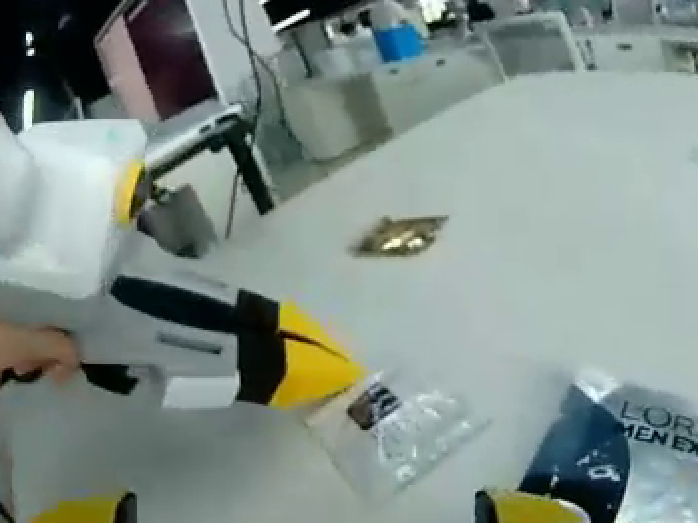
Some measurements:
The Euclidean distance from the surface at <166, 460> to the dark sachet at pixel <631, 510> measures 22.1 cm.
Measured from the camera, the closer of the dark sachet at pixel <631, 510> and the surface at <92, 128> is the dark sachet at pixel <631, 510>.
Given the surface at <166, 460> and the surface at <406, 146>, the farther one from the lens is the surface at <406, 146>.
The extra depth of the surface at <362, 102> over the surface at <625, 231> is 295.0 cm.
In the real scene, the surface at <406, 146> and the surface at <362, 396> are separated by 45.2 cm, point to point.
